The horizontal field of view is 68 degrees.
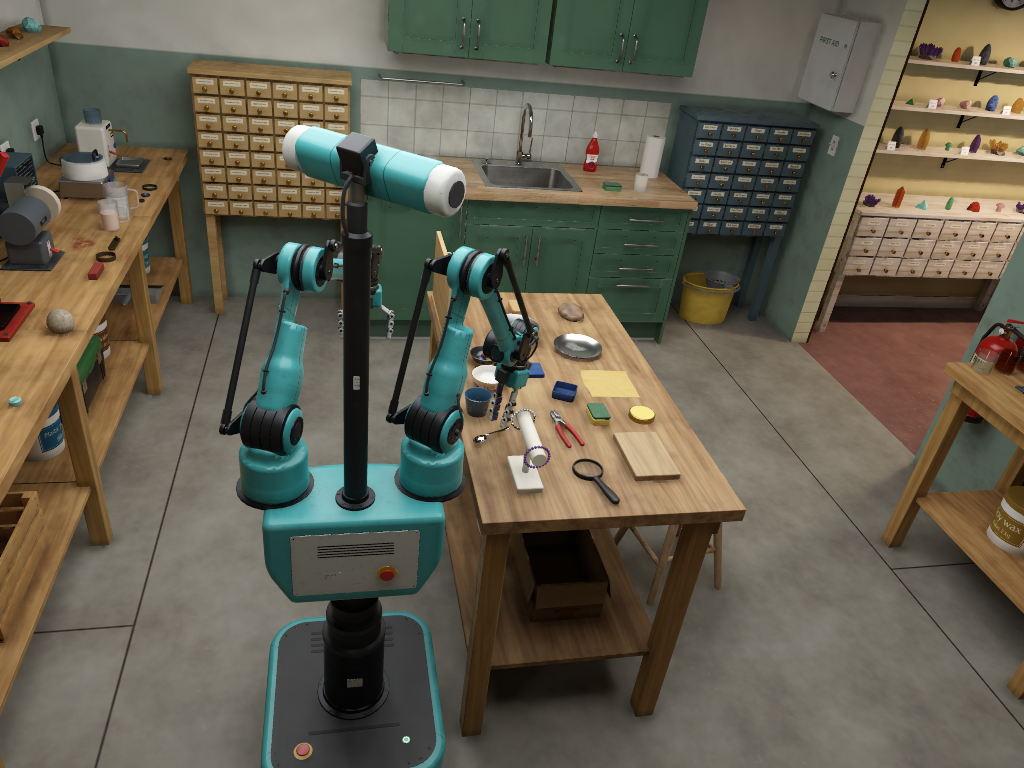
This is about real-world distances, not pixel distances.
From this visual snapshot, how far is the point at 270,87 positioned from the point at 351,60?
0.487 meters

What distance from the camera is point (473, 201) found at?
3.964 meters

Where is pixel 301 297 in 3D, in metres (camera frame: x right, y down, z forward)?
(-1.293, -0.531, 4.679)

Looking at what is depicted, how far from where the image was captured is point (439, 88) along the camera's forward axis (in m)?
4.185

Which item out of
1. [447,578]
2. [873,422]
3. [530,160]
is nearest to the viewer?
[447,578]

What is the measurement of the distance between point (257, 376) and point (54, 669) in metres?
1.786

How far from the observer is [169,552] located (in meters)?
2.805

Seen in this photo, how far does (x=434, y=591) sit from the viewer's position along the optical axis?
9.142 feet

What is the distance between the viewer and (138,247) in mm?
3015

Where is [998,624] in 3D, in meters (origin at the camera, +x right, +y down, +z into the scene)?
(1.891, 0.935, 2.961)

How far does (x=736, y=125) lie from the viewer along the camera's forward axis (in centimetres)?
434.7

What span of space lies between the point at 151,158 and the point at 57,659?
2.541 m

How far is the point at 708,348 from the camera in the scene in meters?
4.705

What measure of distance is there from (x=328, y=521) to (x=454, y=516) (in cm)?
109.1

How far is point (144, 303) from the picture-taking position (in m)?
3.395

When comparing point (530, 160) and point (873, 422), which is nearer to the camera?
point (873, 422)

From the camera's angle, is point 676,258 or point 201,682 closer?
point 201,682

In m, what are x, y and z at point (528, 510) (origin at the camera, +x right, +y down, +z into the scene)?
(0.041, 0.313, 1.886)

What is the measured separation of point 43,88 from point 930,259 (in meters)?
5.160

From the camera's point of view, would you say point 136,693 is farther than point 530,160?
No

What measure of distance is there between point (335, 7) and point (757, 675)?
3.629m

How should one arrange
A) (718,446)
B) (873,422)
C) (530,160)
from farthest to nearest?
(530,160) → (873,422) → (718,446)

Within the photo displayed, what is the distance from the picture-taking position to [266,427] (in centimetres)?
160.8
